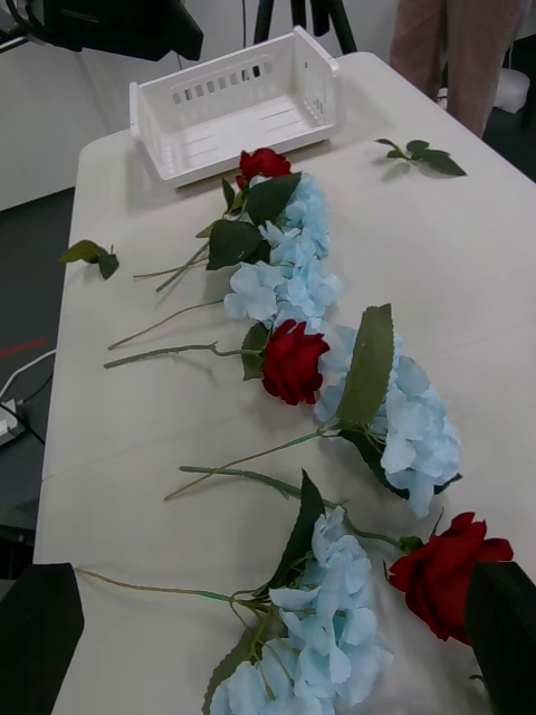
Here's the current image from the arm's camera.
- Please tell me the depth of the red flower seen at (448,577) as seen from the camera. (in inches) Answer in a sentence.
- The distance between the lens and the red flower seen at (448,577) is 11.9 inches.
- The spot at pixel (206,232) is how far from the camera? (in inches) Answer in a sentence.
- Along the camera's viewing axis, the spot at pixel (206,232) is 28.3 inches out.
- Of the spot at pixel (286,253) and the spot at pixel (185,67), which is a longer way from the camera? Answer in a sentence.
- Between the spot at pixel (286,253) and the spot at pixel (185,67), the object deeper in the scene is the spot at pixel (185,67).
- The spot at pixel (21,134) — depth? (in inches) Answer in a sentence.
- The spot at pixel (21,134) sits 89.3 inches from the camera.
- Which is further off, the spot at pixel (341,516) or the spot at pixel (38,98)? Answer in a sentence.
- Of the spot at pixel (341,516) and the spot at pixel (38,98), the one farther from the camera is the spot at pixel (38,98).
- If I drew a straight line from the spot at pixel (185,67) to the red flower seen at (448,577), how long would it be? (in inches) Answer in a sentence.
- distance from the spot at pixel (185,67) to the red flower seen at (448,577) is roughly 99.5 inches
- camera to the spot at pixel (174,225) distance pls
(in inches) Answer in a sentence.
- From where the picture was taken, the spot at pixel (174,225) is about 29.7 inches away.
